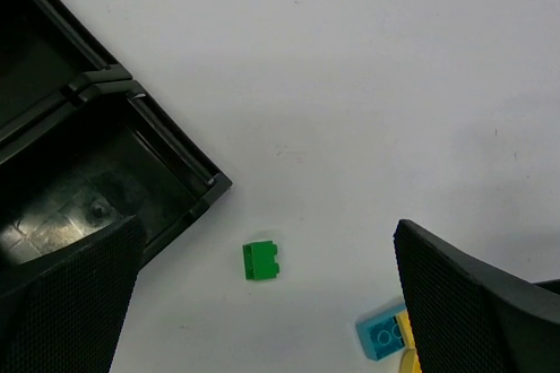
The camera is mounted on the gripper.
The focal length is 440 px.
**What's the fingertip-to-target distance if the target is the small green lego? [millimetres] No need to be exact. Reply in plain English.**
Something like 224 millimeters.

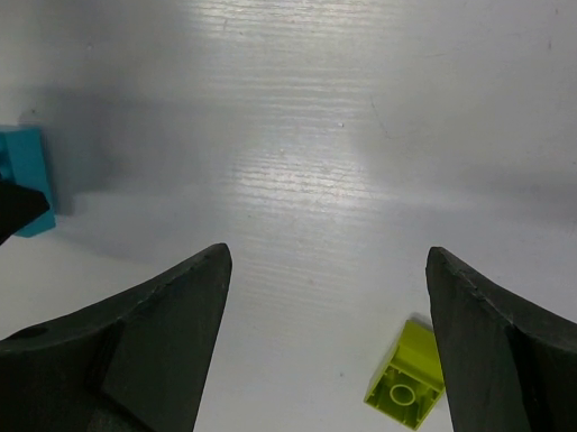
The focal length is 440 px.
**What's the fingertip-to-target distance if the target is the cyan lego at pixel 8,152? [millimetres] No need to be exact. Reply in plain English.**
Something like 211 millimeters.

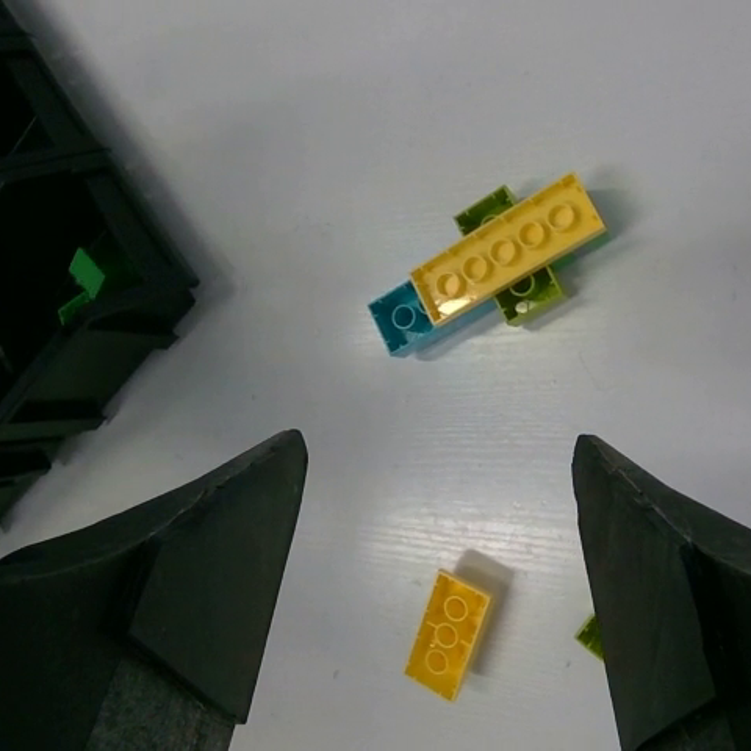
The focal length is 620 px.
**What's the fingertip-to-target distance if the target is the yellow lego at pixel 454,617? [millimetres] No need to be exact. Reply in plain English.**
Something like 206 millimeters.

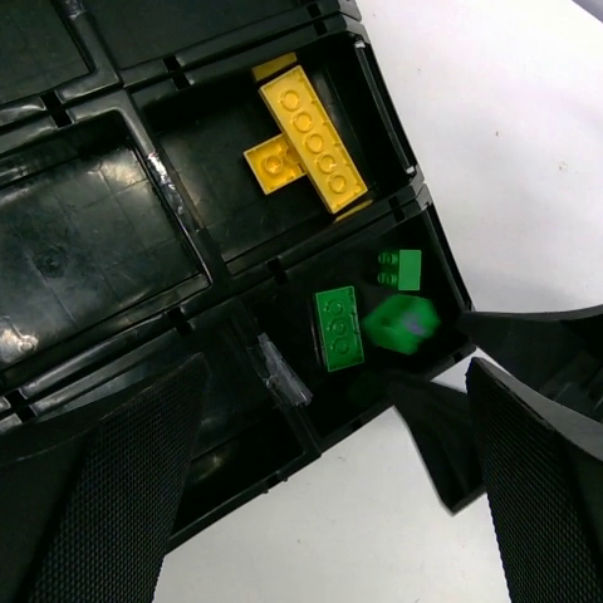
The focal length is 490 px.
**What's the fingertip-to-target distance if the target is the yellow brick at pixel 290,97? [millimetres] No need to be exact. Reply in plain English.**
Something like 234 millimeters.

